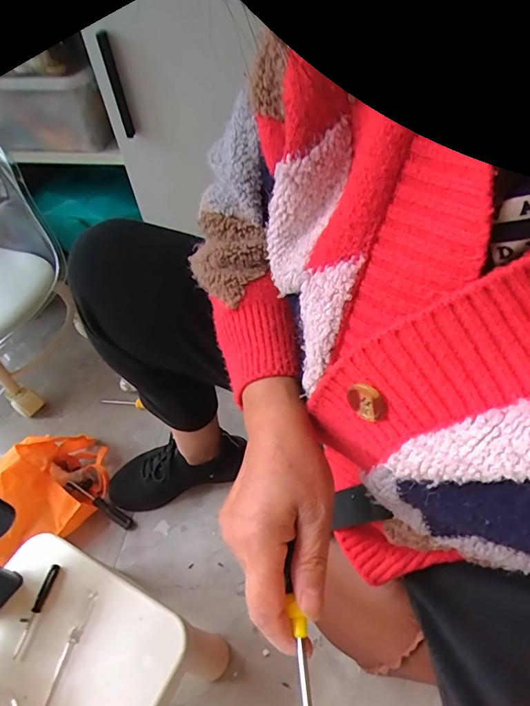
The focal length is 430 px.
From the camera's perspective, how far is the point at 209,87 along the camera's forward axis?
2.528ft

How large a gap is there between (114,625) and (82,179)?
886 mm

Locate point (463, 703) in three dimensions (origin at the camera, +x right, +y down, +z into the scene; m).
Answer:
(0.129, 0.229, 0.282)

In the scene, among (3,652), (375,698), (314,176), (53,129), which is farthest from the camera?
(53,129)

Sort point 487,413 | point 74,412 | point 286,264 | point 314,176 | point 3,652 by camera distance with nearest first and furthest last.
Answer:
point 487,413
point 314,176
point 286,264
point 3,652
point 74,412

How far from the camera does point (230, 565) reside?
69.2 cm

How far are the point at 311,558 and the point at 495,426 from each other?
127 mm

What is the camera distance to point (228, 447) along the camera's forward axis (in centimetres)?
73.6

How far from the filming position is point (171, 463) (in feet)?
2.32

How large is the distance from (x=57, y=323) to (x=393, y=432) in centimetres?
100.7

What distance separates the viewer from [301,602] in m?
0.24

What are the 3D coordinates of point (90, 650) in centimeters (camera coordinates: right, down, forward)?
(-17.7, 30.1, 43.8)

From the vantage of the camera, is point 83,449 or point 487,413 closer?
point 487,413

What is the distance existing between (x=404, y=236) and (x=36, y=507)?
69.3cm

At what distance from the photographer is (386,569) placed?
38.2 centimetres

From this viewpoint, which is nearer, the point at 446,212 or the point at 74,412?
the point at 446,212

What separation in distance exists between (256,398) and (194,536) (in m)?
0.52

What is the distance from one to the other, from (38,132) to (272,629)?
888 millimetres

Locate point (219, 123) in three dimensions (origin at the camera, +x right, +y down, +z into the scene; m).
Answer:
(-0.085, -0.428, 0.805)

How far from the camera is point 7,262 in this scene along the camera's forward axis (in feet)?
2.79

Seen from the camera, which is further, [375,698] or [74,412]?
[74,412]

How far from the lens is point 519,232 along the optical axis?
182mm

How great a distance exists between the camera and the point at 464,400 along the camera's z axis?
211 millimetres
